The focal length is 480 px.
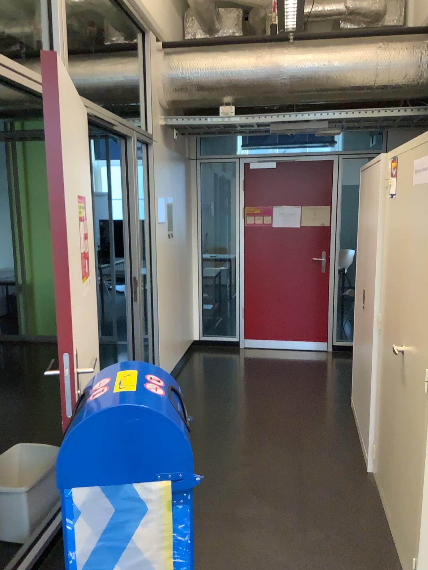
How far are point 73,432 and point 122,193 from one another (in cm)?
231

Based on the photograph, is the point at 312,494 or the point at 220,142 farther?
the point at 220,142

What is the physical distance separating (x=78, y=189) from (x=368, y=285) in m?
2.11

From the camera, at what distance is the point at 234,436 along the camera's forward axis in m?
3.34

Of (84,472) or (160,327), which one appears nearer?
(84,472)

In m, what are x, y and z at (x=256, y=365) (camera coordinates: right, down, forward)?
(0.45, 0.90, 4.96)

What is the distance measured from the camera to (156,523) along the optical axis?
1348mm

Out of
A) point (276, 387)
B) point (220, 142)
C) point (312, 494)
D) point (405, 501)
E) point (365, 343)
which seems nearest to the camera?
point (405, 501)

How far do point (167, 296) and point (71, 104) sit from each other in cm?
243

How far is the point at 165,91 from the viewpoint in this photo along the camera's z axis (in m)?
3.96

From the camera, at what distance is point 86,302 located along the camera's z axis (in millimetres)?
2010

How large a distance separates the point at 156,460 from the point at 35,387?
135 cm

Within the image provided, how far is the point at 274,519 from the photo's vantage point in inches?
96.9

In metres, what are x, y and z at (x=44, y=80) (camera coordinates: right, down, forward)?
(-0.67, -0.78, 1.88)

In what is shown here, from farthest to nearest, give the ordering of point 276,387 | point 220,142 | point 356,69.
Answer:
point 220,142 > point 276,387 > point 356,69

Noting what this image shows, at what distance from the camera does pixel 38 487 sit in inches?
92.3

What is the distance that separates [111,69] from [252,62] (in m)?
1.17

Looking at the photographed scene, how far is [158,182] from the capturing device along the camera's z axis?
393cm

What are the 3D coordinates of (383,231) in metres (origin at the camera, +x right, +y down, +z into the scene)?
(0.89, -0.25, 2.50)

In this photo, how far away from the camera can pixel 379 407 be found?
255 centimetres

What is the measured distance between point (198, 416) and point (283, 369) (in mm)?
1425

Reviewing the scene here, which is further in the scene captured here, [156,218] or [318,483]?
[156,218]

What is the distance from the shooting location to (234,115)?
4.14 m
